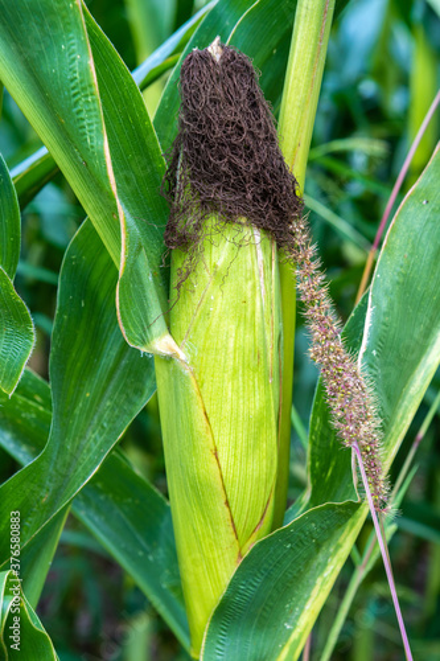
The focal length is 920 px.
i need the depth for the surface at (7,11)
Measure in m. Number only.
0.423
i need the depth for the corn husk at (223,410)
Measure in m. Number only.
0.444
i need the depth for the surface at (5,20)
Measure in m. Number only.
0.424
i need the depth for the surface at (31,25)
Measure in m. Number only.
0.423
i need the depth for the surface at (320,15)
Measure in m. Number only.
0.452
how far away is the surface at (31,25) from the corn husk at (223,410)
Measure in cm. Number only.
20.0
